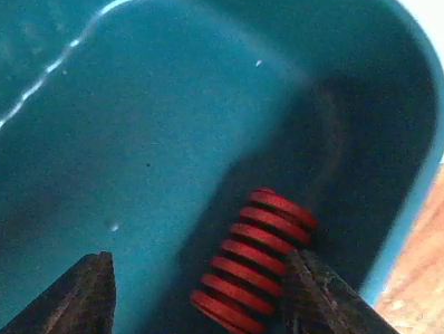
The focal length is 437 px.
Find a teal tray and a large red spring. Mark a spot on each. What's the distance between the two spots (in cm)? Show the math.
Teal tray: at (165, 68), depth ≈ 20.8 cm
Large red spring: at (254, 263), depth ≈ 16.3 cm
Difference in the image plane ≈ 8.6 cm
Depth difference = 20.8 − 16.3 = 4.5 cm
Total distance = √(difference in the image plane² + depth difference²) = √(8.6² + 4.5²) = 9.7 cm
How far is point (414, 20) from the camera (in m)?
0.153
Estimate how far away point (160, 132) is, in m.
0.198
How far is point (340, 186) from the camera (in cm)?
18.5
